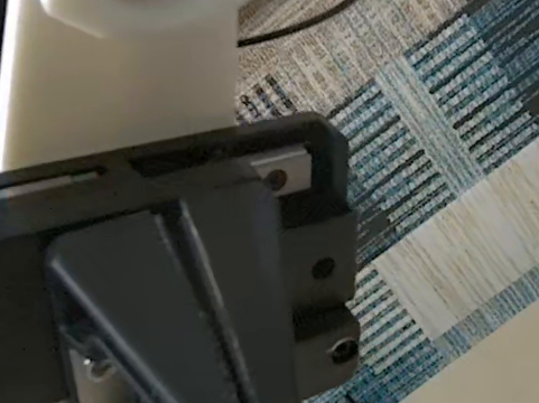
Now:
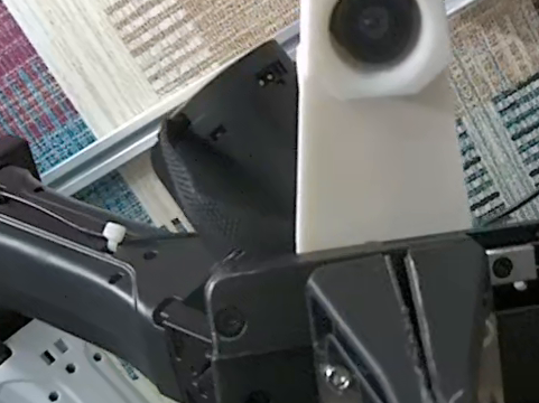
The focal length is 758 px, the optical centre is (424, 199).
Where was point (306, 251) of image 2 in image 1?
moved
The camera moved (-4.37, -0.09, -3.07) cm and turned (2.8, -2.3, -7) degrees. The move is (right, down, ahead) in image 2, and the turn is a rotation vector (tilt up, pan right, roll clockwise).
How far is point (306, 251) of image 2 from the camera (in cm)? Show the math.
Match in image 1: it moved, so can't triangulate
Depth by eye ~ 21.2 cm
